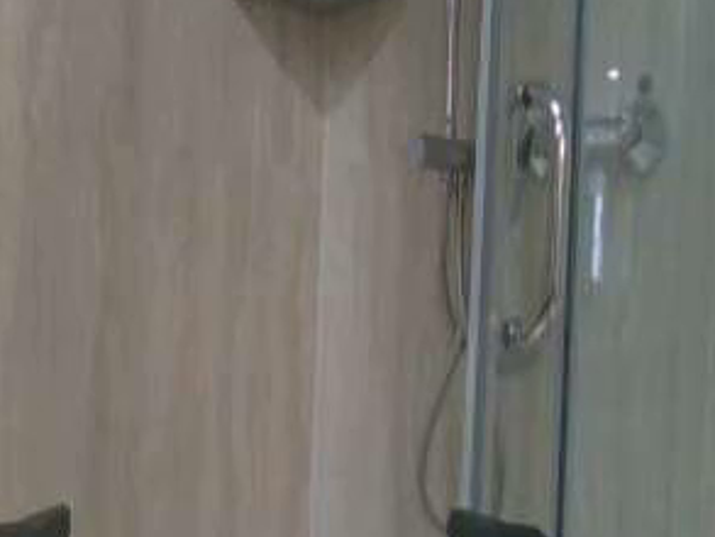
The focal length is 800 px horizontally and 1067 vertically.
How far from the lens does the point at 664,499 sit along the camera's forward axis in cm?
102.1

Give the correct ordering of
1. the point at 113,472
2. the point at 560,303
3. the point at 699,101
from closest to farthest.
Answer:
1. the point at 560,303
2. the point at 699,101
3. the point at 113,472

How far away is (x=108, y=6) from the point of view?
1.29 meters

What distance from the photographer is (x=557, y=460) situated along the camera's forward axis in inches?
25.87

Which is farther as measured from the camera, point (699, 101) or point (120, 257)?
point (120, 257)

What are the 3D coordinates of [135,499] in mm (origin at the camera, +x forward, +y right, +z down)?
(1339, -385, 299)

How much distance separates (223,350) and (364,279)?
0.895 ft

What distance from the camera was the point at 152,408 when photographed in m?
1.35

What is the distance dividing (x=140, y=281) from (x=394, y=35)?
0.55 meters

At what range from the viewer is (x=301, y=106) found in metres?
1.53

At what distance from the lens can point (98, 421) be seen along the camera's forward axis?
51.01 inches

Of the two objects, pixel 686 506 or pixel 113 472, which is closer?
pixel 686 506

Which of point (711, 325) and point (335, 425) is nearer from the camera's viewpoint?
point (711, 325)

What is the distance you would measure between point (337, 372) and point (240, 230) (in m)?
0.27

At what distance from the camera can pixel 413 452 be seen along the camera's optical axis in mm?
1340

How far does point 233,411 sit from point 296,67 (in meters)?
0.50

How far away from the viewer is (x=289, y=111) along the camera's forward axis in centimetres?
151.4

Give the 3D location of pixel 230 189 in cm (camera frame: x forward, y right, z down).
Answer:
(144.2, -23.5, -11.1)

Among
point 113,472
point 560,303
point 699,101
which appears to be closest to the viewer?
point 560,303

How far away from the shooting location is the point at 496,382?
25.99 inches

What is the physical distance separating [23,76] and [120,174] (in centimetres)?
20.2

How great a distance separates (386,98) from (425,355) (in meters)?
0.35

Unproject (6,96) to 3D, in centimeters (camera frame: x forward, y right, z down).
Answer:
(118.6, -55.4, -20.6)
